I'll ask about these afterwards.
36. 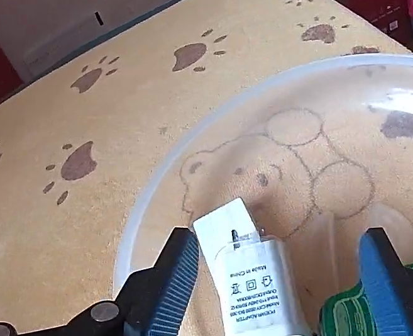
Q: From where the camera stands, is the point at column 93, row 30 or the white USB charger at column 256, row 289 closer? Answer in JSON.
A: {"answer": "white USB charger at column 256, row 289"}
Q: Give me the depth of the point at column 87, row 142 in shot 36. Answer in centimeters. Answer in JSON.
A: {"answer_cm": 32.8}
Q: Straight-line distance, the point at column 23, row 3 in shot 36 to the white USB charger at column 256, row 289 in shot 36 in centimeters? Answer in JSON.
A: {"answer_cm": 164.1}
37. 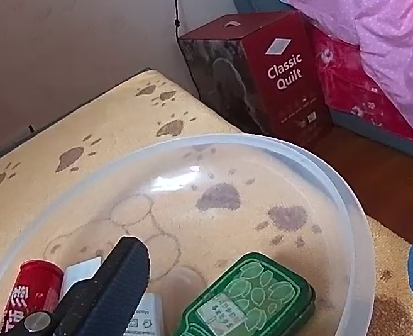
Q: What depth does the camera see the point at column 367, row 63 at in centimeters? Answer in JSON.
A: {"answer_cm": 108.6}
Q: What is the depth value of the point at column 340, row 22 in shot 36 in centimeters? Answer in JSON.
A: {"answer_cm": 30.3}
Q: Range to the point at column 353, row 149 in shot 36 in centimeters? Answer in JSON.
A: {"answer_cm": 21.2}
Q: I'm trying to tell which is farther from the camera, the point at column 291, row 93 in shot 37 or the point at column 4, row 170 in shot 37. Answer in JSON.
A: {"answer": "point at column 291, row 93 in shot 37"}
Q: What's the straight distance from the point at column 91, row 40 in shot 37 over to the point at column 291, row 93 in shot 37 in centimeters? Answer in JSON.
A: {"answer_cm": 87.4}
